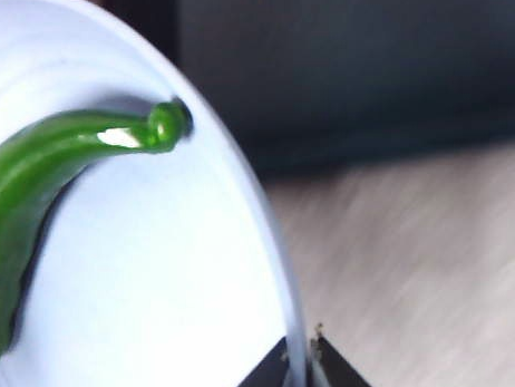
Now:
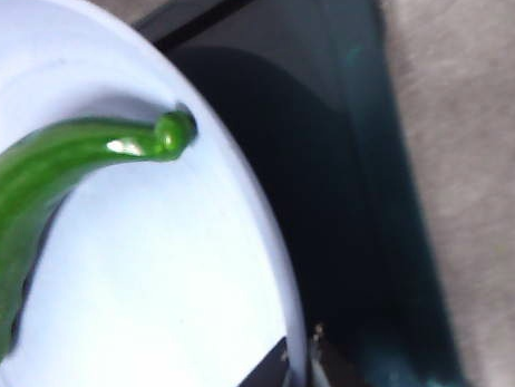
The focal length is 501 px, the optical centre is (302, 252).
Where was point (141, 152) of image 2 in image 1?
moved
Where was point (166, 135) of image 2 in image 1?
moved
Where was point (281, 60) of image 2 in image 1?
out of view
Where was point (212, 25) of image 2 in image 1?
out of view
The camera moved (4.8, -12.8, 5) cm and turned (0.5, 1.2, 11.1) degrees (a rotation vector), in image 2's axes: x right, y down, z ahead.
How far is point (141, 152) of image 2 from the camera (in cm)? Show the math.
Same point in image 1: it moved, so can't triangulate
Depth ≈ 14.5 cm
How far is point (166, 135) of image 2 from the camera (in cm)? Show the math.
Same point in image 1: it moved, so can't triangulate
Depth ≈ 13.9 cm
